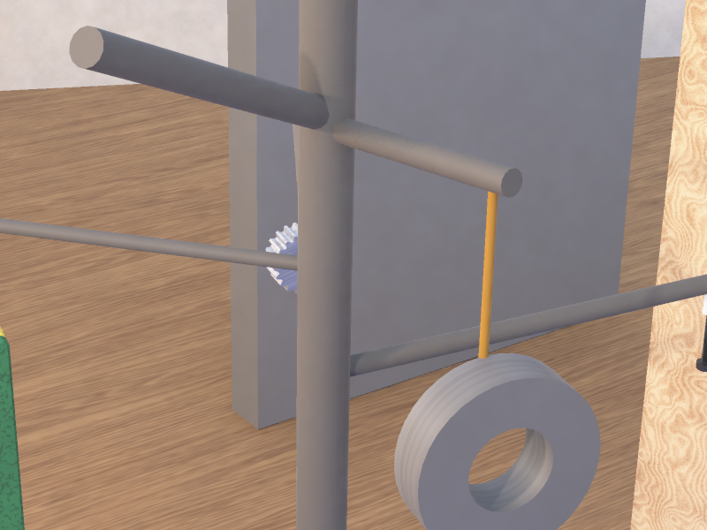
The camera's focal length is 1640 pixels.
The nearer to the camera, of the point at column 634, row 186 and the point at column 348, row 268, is the point at column 348, row 268.
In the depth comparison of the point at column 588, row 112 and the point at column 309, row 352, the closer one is the point at column 309, row 352.
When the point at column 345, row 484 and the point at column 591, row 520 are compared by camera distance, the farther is the point at column 591, row 520.
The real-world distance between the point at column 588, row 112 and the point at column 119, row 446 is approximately 0.89 meters.
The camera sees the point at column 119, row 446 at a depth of 2.34 meters.
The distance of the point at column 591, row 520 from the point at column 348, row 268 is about 1.65 meters.
